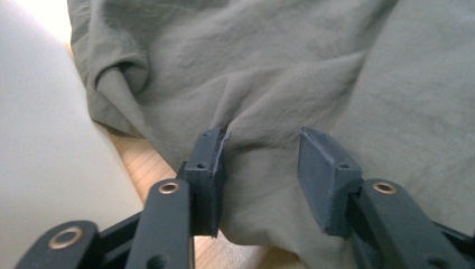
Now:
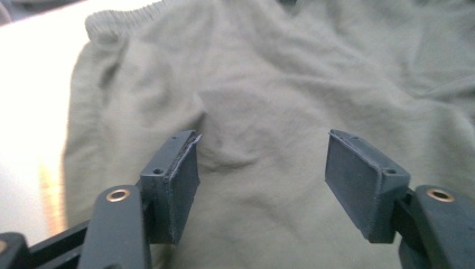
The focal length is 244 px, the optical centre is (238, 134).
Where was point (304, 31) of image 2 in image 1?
out of view
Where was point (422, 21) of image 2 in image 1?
out of view
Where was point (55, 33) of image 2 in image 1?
out of view
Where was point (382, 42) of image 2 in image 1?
out of view
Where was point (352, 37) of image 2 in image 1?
out of view
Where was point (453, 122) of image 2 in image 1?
out of view
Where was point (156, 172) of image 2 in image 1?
on the gripper
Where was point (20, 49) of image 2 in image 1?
out of view
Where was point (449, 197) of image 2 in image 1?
on the gripper
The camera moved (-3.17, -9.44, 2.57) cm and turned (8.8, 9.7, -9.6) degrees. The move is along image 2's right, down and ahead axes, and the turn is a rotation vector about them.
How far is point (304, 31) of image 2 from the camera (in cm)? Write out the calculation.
Same point in image 1: out of view, so can't triangulate
Estimated depth ≈ 23.8 cm
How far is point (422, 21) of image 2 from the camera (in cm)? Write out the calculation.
Same point in image 1: out of view, so can't triangulate
Estimated depth ≈ 23.7 cm
